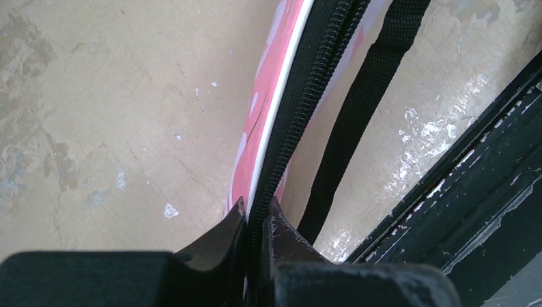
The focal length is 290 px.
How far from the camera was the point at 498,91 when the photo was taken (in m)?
0.281

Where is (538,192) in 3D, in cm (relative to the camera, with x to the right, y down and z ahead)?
(25.5, 3.8, 27.2)

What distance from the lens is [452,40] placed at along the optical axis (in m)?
0.285

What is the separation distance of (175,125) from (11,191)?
22.9 centimetres

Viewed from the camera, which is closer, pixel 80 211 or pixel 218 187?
pixel 218 187

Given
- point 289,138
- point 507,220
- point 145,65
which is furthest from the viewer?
point 145,65

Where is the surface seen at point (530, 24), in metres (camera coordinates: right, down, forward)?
(0.250, -0.124, 0.275)

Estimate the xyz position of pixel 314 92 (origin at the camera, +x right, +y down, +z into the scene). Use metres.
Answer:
(0.014, -0.019, 0.092)

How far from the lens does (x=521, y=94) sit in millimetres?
276

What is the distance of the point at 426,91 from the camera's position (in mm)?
291

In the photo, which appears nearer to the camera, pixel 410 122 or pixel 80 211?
pixel 410 122

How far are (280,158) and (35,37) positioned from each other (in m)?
0.399

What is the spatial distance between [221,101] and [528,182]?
0.316m

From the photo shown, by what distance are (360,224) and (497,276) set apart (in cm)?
13.8

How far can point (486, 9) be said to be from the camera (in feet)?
0.917

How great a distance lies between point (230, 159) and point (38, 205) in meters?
0.248

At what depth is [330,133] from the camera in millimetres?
305

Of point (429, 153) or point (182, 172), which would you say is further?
point (182, 172)

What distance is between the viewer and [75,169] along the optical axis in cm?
34.9

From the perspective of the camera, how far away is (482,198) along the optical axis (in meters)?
0.283

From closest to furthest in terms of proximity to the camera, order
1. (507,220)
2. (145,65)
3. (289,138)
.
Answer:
(289,138), (507,220), (145,65)

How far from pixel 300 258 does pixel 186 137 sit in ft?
0.901

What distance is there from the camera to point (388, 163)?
0.982 feet
